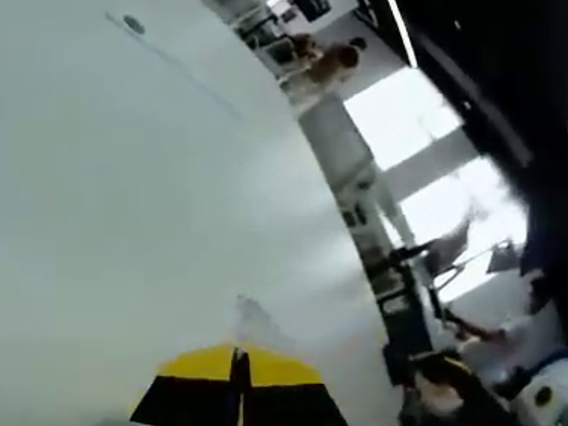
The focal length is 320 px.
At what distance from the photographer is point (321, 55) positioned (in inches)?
120.53

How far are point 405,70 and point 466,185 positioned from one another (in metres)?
2.328

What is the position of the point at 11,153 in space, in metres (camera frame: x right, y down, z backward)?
(-0.155, -0.033, -0.132)

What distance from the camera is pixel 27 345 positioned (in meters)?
0.102

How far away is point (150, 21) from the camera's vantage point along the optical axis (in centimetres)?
39.3

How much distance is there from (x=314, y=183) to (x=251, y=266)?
477mm

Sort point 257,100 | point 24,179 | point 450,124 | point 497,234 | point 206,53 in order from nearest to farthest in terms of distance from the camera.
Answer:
point 24,179 → point 206,53 → point 257,100 → point 497,234 → point 450,124

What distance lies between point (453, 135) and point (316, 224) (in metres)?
4.870

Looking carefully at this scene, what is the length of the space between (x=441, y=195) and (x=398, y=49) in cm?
290.7

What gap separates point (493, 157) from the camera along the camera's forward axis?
4.088m

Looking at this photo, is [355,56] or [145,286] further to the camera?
[355,56]

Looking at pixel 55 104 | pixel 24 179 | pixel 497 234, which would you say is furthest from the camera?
pixel 497 234

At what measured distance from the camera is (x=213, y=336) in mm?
222

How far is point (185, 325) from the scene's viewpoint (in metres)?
0.202

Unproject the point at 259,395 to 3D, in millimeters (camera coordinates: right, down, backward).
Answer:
(-5, 50, -78)

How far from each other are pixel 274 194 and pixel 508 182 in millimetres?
4830

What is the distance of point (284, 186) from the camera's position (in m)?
0.552

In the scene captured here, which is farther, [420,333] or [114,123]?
[420,333]

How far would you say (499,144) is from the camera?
394.6 centimetres

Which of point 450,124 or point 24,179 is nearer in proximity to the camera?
point 24,179

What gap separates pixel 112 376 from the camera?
0.440 ft

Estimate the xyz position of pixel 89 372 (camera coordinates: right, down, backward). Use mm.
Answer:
(-94, 82, -124)

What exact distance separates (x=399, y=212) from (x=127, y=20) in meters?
4.529
